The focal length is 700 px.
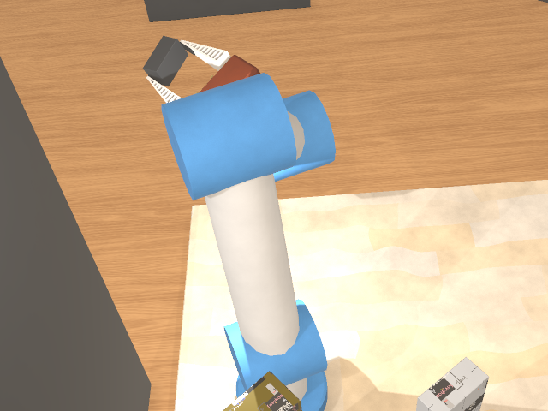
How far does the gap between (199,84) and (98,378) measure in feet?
5.241

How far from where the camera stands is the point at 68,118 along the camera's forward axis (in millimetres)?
2766

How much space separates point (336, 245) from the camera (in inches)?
50.36

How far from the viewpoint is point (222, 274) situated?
4.128 ft

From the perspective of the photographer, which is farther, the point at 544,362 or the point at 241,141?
the point at 544,362

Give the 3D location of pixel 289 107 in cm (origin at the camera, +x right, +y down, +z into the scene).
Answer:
(2.1, -13.2, 94.0)

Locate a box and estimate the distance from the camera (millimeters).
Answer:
(165, 60), 1104 millimeters

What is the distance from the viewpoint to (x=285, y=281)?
868 millimetres

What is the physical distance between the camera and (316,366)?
956 mm

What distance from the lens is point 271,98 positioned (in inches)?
27.90

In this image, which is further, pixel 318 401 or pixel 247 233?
pixel 318 401

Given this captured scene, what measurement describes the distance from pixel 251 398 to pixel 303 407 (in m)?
0.246

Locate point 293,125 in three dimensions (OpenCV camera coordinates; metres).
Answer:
(0.024, -0.101, 0.878)

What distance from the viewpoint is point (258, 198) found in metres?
0.763

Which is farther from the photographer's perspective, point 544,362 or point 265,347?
point 544,362

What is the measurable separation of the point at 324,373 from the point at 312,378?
0.021 m

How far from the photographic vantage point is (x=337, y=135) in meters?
2.555

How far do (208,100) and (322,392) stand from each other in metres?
0.534
